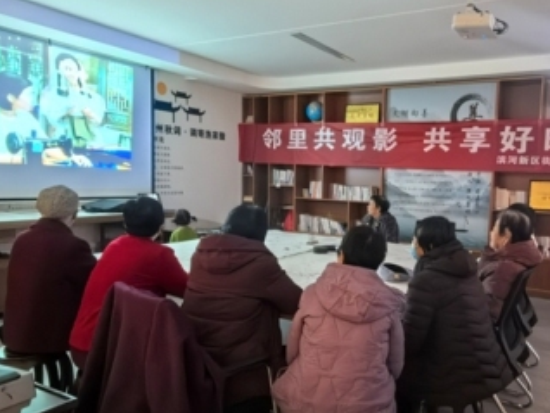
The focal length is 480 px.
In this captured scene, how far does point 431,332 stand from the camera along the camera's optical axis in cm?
191

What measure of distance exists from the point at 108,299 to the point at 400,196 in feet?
15.8

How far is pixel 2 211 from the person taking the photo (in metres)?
5.02

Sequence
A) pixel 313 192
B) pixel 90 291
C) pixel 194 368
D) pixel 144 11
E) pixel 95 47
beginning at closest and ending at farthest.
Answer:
pixel 194 368
pixel 90 291
pixel 144 11
pixel 95 47
pixel 313 192

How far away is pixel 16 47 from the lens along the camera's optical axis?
5018 mm

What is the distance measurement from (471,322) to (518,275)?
2.09 feet

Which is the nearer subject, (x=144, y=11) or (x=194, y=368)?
(x=194, y=368)

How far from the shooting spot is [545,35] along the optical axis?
403 cm

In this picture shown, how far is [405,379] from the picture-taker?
1.99m

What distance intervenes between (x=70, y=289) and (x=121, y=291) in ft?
2.91

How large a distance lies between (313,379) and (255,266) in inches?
19.1

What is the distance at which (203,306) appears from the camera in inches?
75.5

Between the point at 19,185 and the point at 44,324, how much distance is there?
3.14 m

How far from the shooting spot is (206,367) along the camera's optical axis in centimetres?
171

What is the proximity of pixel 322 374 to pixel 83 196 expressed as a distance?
463cm

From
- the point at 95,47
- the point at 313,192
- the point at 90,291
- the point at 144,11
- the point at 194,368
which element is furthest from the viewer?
the point at 313,192

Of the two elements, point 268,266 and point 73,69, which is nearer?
point 268,266

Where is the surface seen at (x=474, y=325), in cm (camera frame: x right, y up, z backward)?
(84, -50, -186)

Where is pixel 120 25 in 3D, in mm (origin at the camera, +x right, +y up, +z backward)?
(-1431, 1765, -5054)

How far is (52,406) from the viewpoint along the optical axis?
1455 millimetres

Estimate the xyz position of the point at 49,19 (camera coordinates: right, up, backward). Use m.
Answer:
(-1.93, 1.66, -4.75)

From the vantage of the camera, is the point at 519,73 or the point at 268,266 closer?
the point at 268,266

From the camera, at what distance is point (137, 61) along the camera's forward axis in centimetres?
584
